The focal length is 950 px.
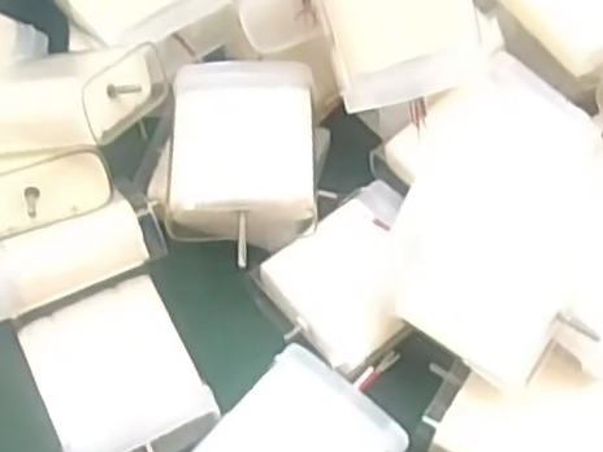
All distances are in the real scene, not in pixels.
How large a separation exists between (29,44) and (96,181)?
7.4cm

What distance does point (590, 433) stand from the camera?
0.813 ft

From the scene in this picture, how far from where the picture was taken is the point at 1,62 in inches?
11.68

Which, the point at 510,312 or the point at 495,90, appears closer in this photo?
the point at 510,312

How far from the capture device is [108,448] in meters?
0.246

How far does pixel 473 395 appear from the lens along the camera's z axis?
25.3 centimetres

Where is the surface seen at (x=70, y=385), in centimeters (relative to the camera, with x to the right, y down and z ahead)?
(-6.2, 4.3, 25.3)

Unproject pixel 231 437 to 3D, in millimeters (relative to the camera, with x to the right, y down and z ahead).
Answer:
(-18, 55, 247)

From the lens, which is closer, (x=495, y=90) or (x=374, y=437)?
(x=374, y=437)

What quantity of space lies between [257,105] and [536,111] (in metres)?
0.079

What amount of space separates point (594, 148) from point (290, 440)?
4.58 inches

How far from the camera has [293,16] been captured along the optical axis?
282 mm

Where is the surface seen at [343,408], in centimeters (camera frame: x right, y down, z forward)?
(1.1, 4.8, 24.9)

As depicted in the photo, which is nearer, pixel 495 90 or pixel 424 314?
pixel 424 314

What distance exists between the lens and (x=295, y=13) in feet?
0.924

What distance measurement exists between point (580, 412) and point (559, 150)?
72mm

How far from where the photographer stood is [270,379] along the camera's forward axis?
25.3cm

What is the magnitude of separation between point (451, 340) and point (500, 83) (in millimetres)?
79

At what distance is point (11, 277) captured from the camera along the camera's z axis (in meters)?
0.247

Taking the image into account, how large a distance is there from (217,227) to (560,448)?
0.111 metres

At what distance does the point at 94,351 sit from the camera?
0.846 feet
